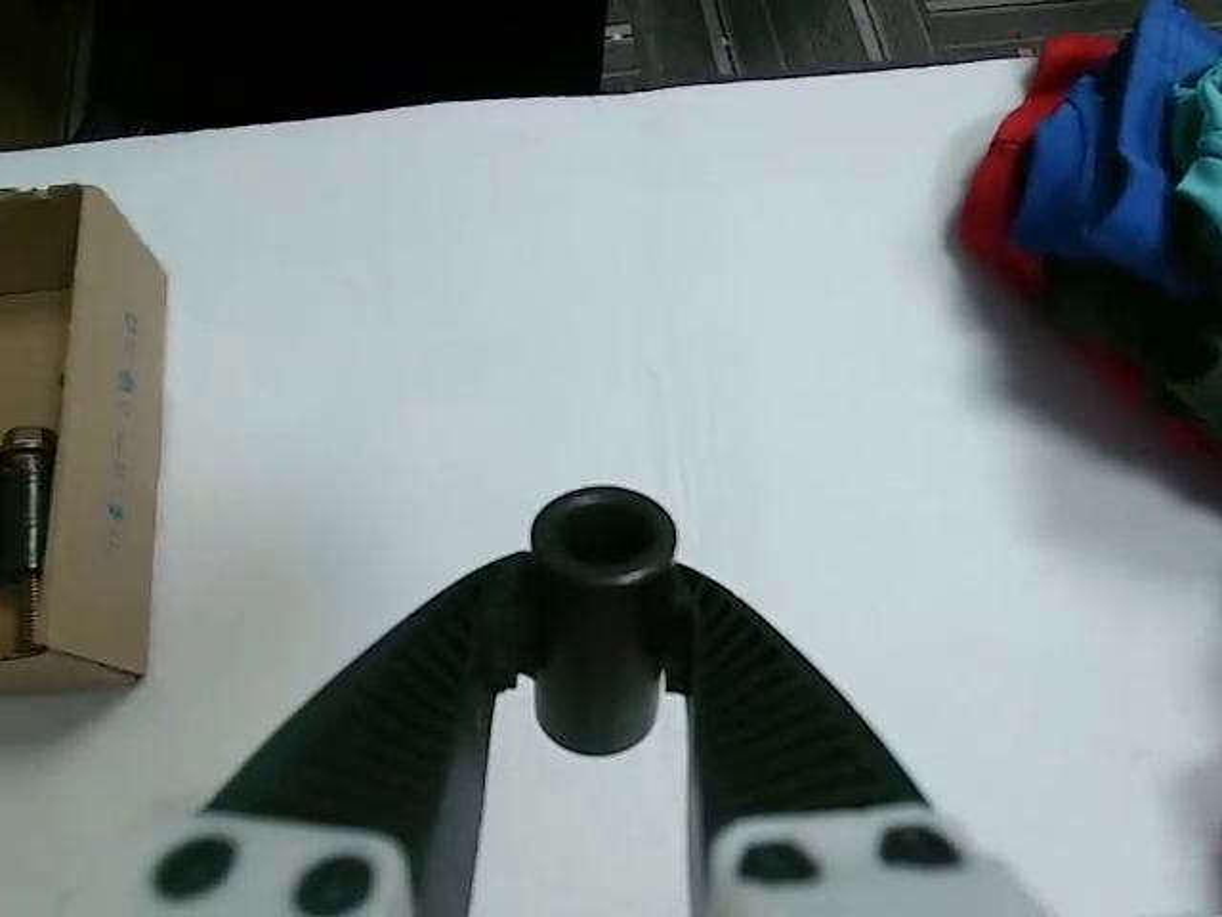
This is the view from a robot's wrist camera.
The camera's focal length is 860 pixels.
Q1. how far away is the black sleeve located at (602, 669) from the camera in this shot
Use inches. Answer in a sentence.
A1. From the viewpoint of this photo, the black sleeve located at (602, 669) is 4.5 inches away.

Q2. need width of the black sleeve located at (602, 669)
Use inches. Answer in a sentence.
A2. To fit around the black sleeve located at (602, 669), the fingers should spread 0.8 inches.

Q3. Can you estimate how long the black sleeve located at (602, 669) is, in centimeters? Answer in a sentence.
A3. Measured along its longest side, the black sleeve located at (602, 669) is about 3.8 centimeters.

